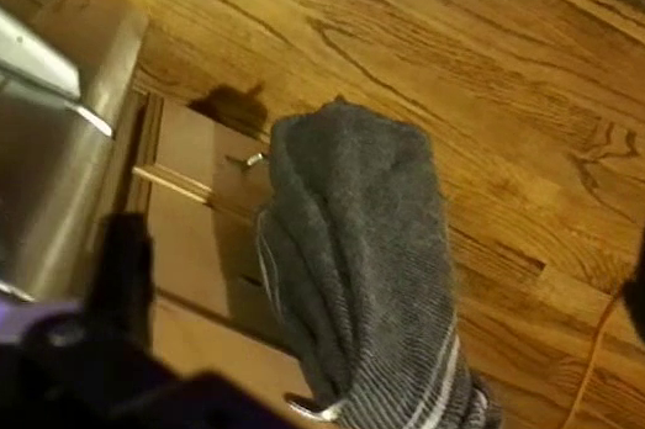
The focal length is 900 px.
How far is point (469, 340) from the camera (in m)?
1.386
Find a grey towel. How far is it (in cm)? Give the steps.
Location: (350, 224)
Edge pixels: (274, 307), (449, 260)
Size in pixels = √((449 - 274)² + (307 - 260)²) = 181 px
Real size ≈ 12.4 cm
Distance = focal length × real size / size in pixels = 900 × 12.4 / 181 = 61.7 cm
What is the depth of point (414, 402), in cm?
49.1
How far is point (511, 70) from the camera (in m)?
1.254
